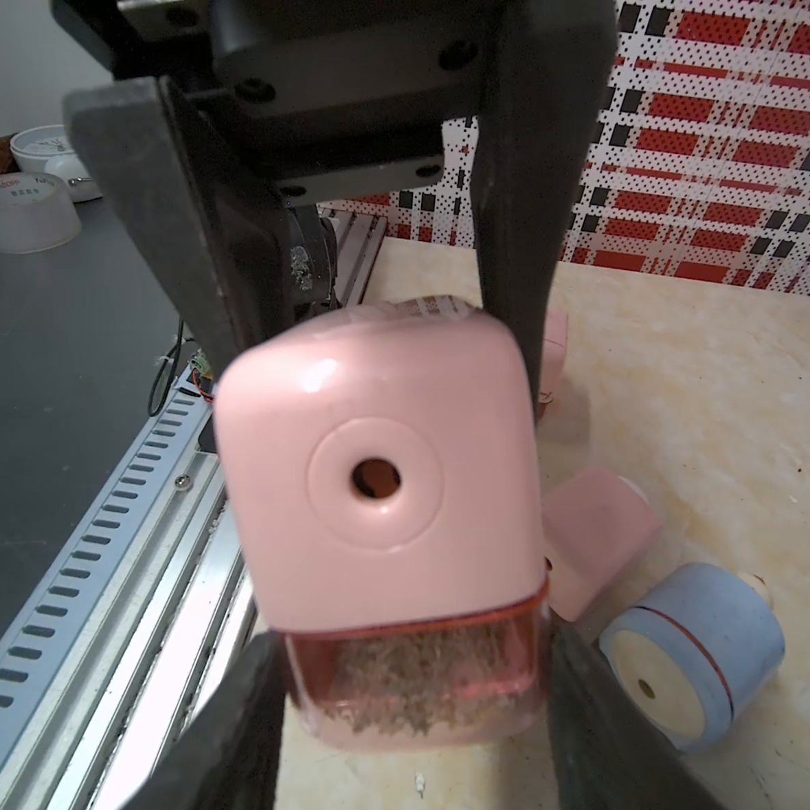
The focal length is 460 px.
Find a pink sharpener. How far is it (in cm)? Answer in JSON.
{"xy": [375, 416], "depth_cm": 7.6}
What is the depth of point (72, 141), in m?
0.085
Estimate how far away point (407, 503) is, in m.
0.079
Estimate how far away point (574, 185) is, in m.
0.088
